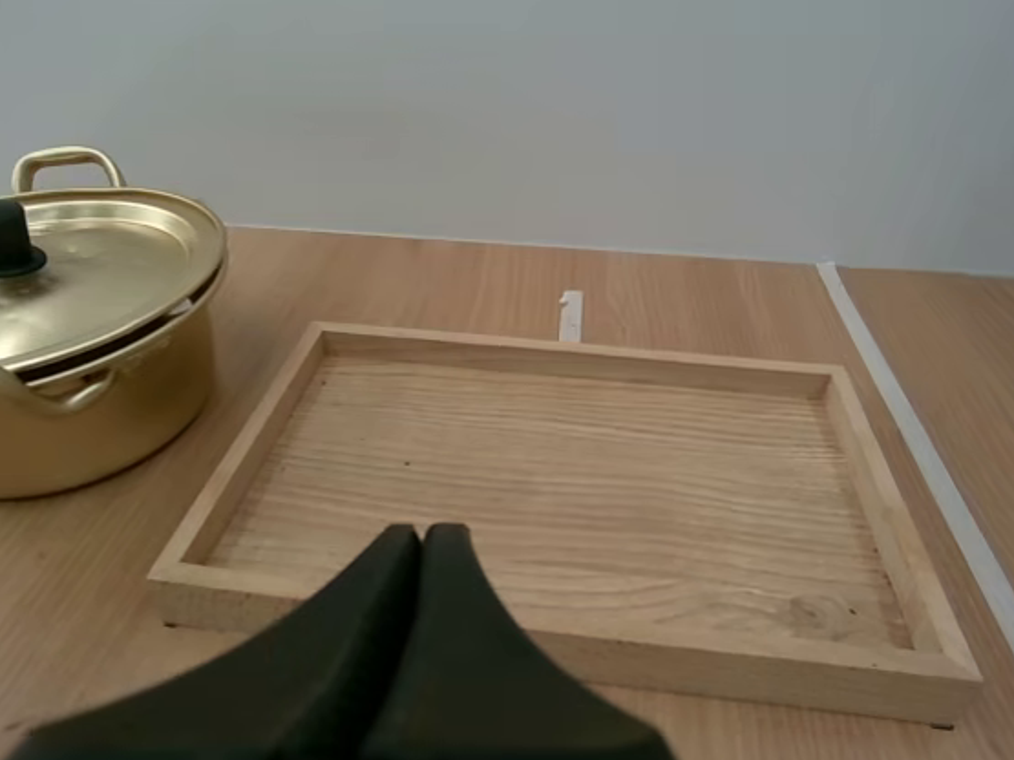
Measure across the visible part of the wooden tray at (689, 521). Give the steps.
True size ≈ 25.6 cm
Opposite edges: (220, 465), (922, 549)
Size in pixels = √((922 − 220)² + (549 − 465)²) = 707 px
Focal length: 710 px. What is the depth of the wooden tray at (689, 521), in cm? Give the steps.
Depth = focal length × true size / size in pixels = 710 × 25.6 / 707 = 25.7 cm
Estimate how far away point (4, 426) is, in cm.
25.3
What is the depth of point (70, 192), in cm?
35.8
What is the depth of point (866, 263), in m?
0.46
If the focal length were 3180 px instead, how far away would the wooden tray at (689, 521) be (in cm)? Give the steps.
Depth = focal length × true size / size in pixels = 3180 × 25.6 / 707 = 115.1 cm
